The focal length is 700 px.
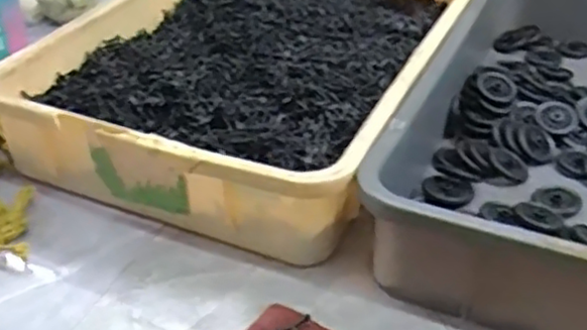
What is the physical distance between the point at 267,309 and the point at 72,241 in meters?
0.19

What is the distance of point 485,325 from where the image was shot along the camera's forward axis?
0.49 metres

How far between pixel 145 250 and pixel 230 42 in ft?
0.88

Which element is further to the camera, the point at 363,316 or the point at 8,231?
the point at 8,231

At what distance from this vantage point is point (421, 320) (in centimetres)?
51.5

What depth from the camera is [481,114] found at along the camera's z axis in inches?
27.48

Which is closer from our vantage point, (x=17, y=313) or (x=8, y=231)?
(x=17, y=313)

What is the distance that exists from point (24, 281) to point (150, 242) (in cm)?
10.4

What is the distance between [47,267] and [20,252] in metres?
0.03

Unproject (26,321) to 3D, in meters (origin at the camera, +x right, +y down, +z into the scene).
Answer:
(-0.198, 0.116, 0.503)

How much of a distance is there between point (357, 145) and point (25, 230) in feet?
0.94

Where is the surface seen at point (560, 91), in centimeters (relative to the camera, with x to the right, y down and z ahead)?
(27.6, -7.7, 75.0)

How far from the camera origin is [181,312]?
510mm

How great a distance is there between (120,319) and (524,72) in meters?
0.51

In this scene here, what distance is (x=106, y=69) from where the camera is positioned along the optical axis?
679mm

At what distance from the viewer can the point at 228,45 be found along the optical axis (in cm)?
73.2

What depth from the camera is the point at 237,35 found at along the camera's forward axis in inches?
29.18

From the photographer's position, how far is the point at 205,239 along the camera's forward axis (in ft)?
1.87

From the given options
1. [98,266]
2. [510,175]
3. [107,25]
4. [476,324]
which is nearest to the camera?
[476,324]

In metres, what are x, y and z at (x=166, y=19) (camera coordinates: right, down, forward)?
(-0.149, -0.171, 0.812)

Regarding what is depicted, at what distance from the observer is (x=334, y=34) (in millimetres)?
749

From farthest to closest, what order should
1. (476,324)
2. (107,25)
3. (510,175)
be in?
(107,25)
(510,175)
(476,324)
